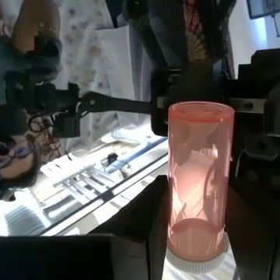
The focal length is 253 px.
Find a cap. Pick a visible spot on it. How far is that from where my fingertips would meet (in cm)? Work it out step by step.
Where the fingertips would meet: at (194, 186), depth ≈ 11.0 cm
Cap: at (180, 225), depth ≈ 9.4 cm
Ahead = object depth − fingertip depth = 9.4 − 11.0 = -1.6 cm
Right of the fingertips ≈ -0.7 cm
Down from the fingertips ≈ 1.2 cm
Total distance = √(ahead² + right² + down²) = √((-1.6)² + (-0.7)² + 1.2²) = 2.1 cm
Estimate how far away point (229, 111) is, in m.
0.09
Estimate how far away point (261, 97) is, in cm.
17.2
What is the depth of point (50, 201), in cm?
270.8
